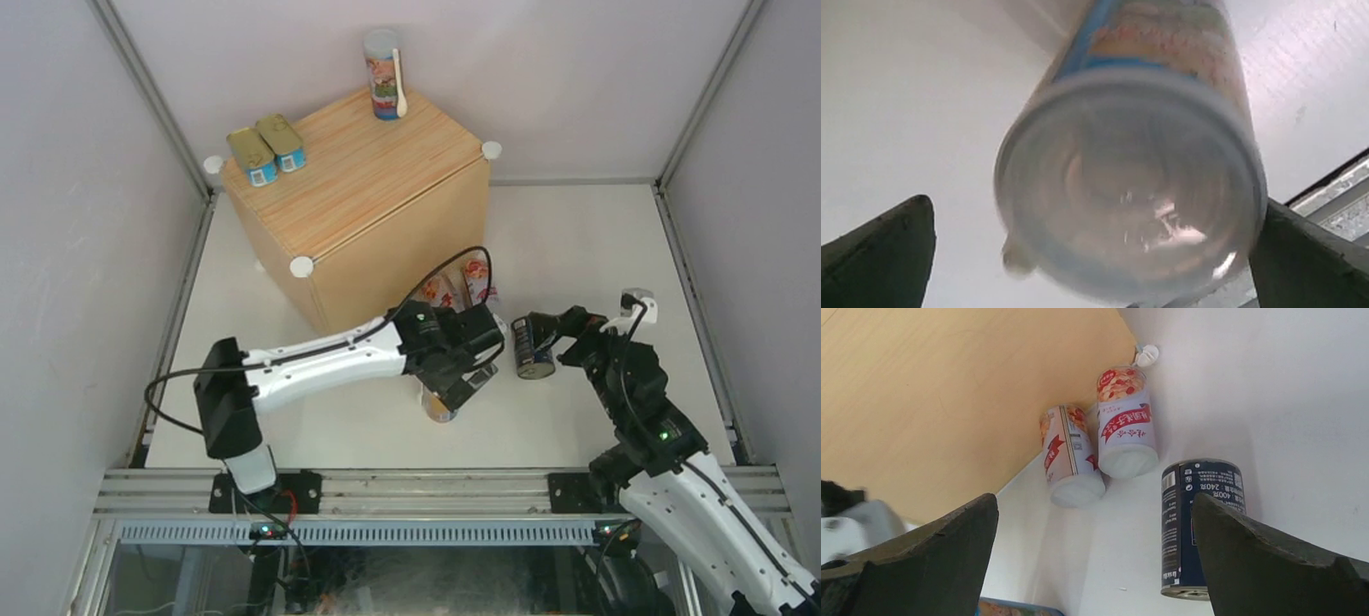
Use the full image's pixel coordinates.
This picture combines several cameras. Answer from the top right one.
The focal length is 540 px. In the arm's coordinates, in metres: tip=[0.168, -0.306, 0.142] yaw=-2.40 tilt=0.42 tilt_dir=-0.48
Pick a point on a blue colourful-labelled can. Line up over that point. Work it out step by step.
Blue colourful-labelled can: at (1133, 163)
Where the gripper would land: (1087, 210)
Offset right in the picture ≈ 0.013 m
Offset up in the picture ≈ 0.025 m
Picture right, in the arm's axes = (cos(yaw), sin(yaw)) = (cos(-2.40), sin(-2.40)) = (-0.737, -0.675)
Picture up, in the arm's axes = (-sin(yaw), cos(yaw)) = (0.675, -0.737)
Move = offset right × picture right + offset up × picture up = 0.013 × (-0.737, -0.675) + 0.025 × (0.675, -0.737) = (0.007, -0.027) m
New position = tip + move = (0.168, -0.306) + (0.007, -0.027) = (0.175, -0.333) m
Length of the move = √(0.007² + (-0.027)²) = 0.028 m
Already lined up (within 0.02 m)? 0.028 ≥ 0.02, so no
